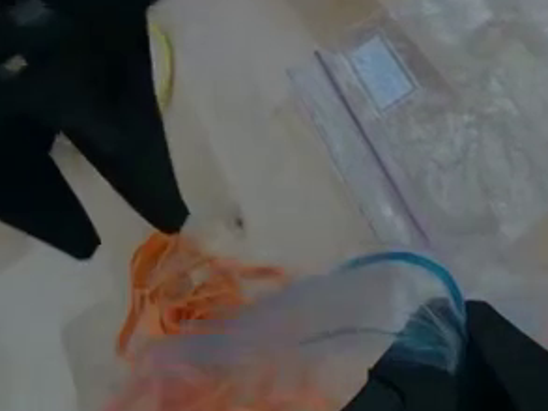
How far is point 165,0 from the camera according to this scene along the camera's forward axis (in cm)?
44.3

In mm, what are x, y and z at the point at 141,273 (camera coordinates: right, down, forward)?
(-72, 39, 360)

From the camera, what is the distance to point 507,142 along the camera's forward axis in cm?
28.1

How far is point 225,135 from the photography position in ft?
1.21

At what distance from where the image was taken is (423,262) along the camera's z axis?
0.888 ft

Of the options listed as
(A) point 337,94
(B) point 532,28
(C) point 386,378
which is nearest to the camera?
(C) point 386,378

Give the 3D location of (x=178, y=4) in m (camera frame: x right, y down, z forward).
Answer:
(-0.062, -0.137, 0.435)

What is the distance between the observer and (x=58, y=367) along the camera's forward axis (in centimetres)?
36.3

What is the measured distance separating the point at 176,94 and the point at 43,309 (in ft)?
0.50

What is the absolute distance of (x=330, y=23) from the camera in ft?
1.20

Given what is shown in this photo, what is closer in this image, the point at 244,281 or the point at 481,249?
the point at 481,249

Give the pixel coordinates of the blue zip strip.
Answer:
(438, 271)

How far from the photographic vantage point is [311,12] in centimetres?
37.5

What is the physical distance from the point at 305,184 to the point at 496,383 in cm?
26.4

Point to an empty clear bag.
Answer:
[511,73]

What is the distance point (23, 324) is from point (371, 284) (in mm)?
219

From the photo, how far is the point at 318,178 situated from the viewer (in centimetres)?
32.6

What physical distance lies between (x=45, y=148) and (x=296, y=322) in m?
0.14

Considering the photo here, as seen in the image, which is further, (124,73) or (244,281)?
(244,281)
